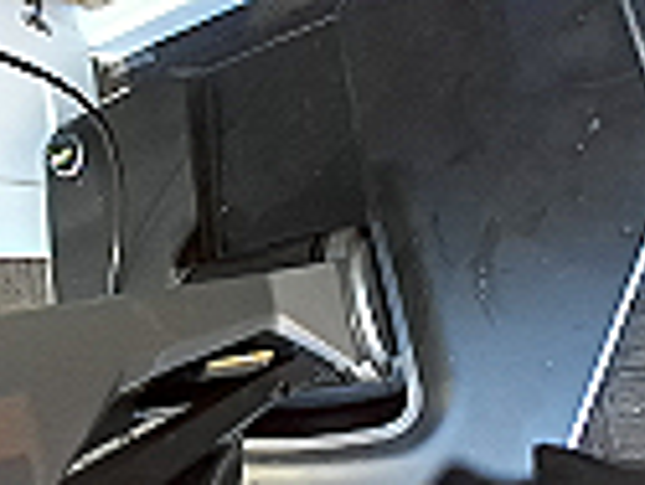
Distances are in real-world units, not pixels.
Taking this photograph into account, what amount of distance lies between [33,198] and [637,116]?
735 mm

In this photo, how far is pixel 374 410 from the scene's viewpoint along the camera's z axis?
0.417 metres

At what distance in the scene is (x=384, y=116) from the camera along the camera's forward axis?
1.414 feet

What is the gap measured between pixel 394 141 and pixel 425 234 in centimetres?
9.3

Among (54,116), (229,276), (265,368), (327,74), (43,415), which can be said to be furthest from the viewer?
(54,116)

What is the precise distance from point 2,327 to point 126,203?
17.46 inches

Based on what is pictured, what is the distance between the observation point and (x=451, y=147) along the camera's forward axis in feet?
1.330

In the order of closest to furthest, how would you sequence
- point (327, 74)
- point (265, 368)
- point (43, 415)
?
point (43, 415), point (265, 368), point (327, 74)

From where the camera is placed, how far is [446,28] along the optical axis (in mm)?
419

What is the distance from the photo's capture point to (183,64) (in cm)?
83.0

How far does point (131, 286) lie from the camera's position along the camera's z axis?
51.0 cm

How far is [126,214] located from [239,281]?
13.96 inches

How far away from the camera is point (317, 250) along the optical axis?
1.157ft

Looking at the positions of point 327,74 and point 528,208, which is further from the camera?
point 327,74

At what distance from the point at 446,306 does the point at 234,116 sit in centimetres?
32.9

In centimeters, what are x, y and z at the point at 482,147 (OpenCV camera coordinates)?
(13.9, -8.3, 39.6)

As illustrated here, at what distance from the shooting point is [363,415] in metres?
0.414

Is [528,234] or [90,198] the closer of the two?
[528,234]

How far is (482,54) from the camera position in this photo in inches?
15.92

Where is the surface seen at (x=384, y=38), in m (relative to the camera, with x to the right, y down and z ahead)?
(0.060, -0.198, 0.440)

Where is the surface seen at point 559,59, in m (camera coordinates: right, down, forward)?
(0.198, -0.153, 0.381)

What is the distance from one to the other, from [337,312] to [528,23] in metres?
0.302
